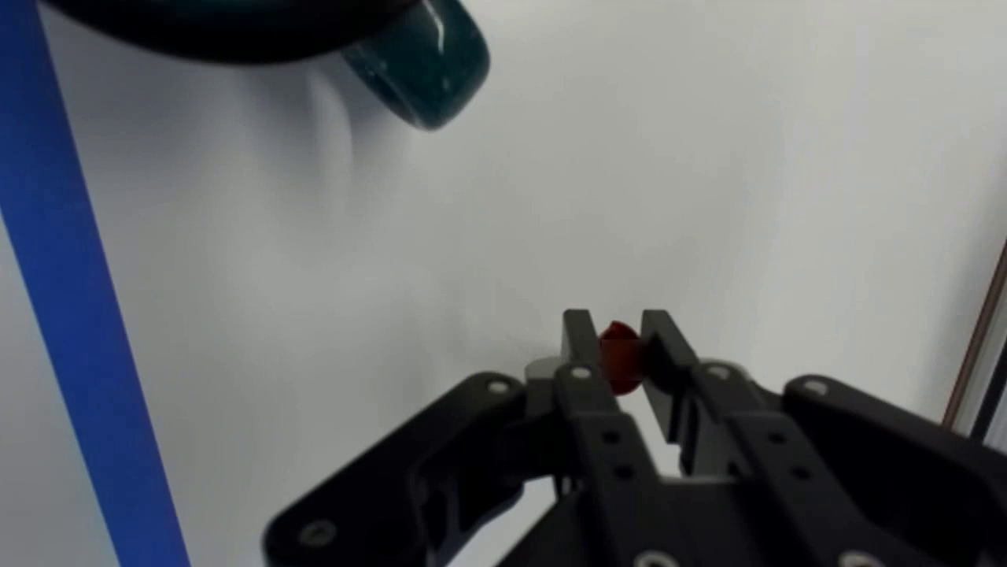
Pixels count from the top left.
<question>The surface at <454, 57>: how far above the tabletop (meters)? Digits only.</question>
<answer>0.073</answer>
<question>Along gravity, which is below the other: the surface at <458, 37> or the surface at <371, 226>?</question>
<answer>surface at <371, 226></answer>
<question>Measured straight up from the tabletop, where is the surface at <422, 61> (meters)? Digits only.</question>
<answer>0.074</answer>
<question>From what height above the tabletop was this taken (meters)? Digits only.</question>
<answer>0.219</answer>
